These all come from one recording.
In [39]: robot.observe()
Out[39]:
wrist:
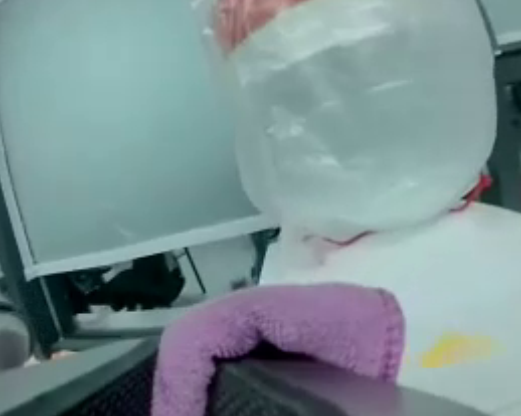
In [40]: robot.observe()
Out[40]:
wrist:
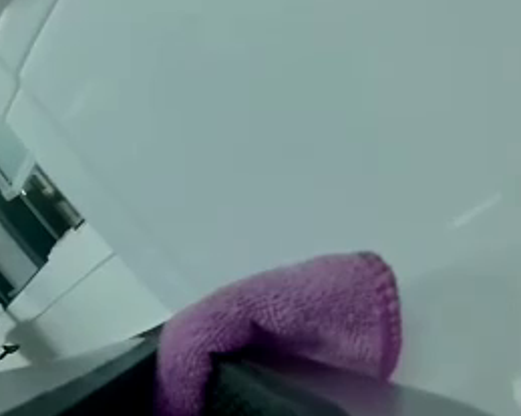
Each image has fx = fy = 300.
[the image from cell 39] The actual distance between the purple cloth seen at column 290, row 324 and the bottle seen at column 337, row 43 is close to 19.0 cm.
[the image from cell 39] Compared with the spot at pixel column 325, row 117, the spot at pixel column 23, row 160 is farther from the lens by 71.2 cm.
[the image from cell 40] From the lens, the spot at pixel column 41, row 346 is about 81.0 cm away.
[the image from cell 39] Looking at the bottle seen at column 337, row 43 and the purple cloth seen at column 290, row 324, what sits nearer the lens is the purple cloth.
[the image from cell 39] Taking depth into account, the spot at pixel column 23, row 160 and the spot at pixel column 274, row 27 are 116.0 cm apart.
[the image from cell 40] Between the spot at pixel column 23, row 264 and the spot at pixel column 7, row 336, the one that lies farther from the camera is the spot at pixel column 23, row 264.
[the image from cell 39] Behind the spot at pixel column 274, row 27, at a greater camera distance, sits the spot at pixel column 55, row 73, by 64.4 cm.
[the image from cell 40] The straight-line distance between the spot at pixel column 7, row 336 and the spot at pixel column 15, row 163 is 68.5 cm.
